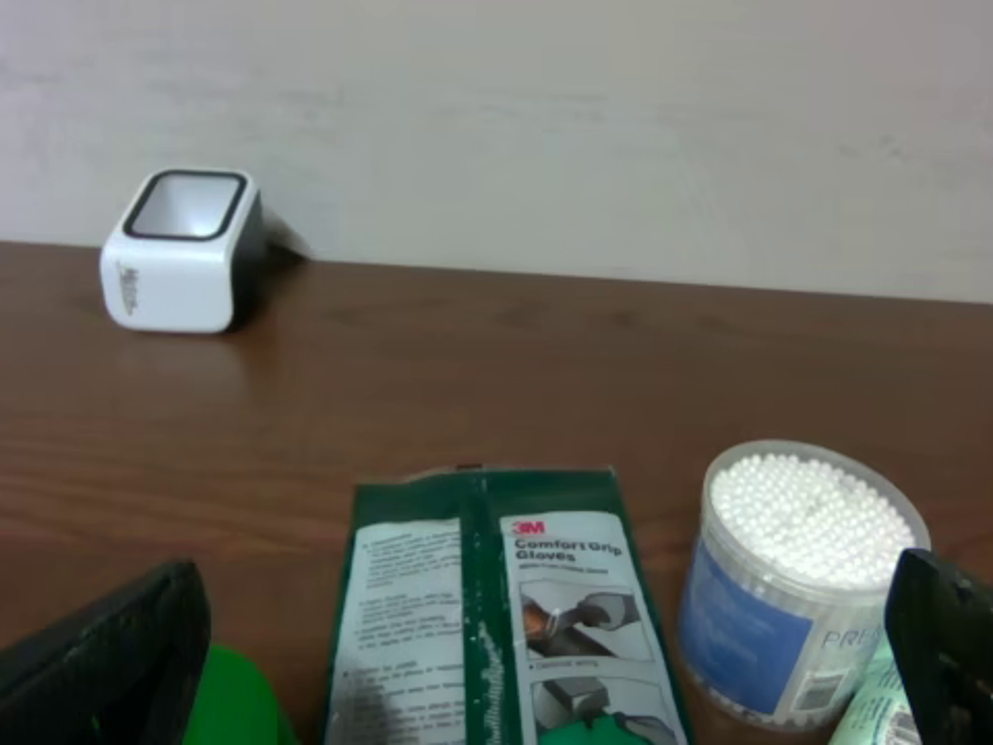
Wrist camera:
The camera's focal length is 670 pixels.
> Please find the distance between the green glove pack at (497, 648) and the gripper's fingertips. Tell me briefly.
Close to 18.1 centimetres.
